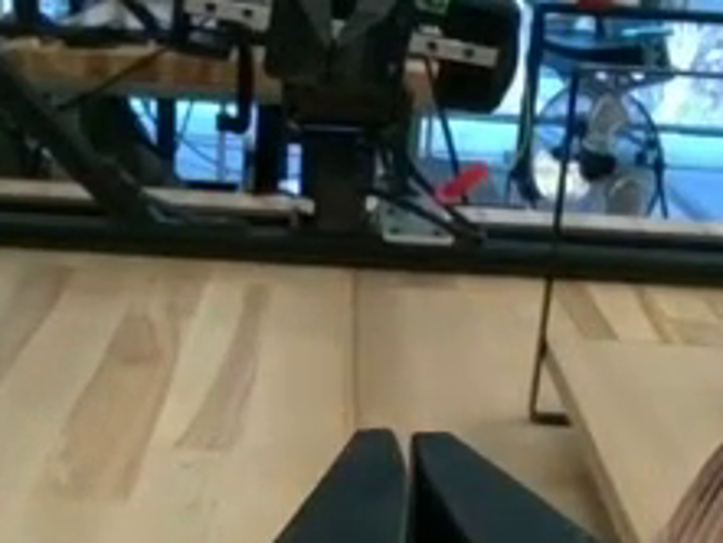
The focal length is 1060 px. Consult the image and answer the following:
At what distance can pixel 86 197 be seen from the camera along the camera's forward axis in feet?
2.624

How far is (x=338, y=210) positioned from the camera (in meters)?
0.768

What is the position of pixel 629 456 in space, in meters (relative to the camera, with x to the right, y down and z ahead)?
(0.104, 0.072, 0.417)

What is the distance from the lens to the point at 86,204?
792 mm

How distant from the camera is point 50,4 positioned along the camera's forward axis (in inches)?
80.10

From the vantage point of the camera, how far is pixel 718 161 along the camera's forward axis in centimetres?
406.6

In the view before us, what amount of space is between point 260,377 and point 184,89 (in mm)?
1127

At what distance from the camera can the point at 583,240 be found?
0.800 meters

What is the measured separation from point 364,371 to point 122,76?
1.193 meters

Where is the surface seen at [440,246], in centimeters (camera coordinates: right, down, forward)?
(5.5, -1.7, 76.0)

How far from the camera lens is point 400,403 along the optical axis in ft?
1.803

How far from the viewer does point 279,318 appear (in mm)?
655

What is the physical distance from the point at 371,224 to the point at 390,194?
3.1 centimetres

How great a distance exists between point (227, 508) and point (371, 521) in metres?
0.374

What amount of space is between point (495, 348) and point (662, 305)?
0.155 m

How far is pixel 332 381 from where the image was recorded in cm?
57.0

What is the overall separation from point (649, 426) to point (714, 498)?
78 mm

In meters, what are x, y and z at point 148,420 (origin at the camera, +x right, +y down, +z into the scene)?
(-0.103, 0.072, 0.514)
